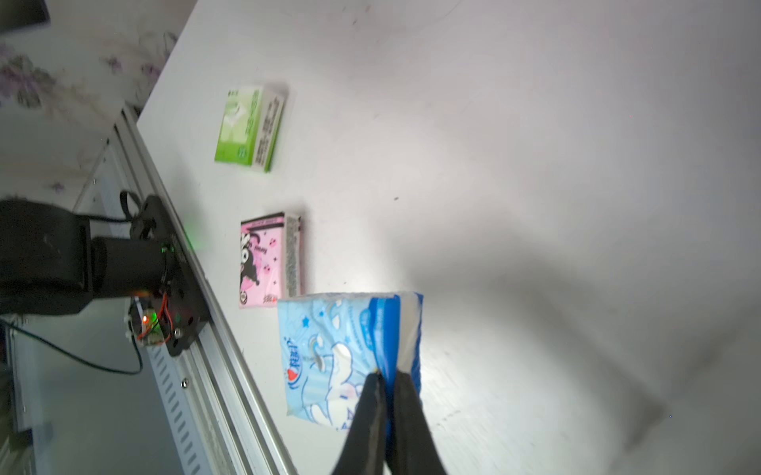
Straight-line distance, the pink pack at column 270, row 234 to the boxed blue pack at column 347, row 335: 14.1 cm.
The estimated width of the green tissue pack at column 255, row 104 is 5.3 cm.
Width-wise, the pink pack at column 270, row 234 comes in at 4.9 cm.
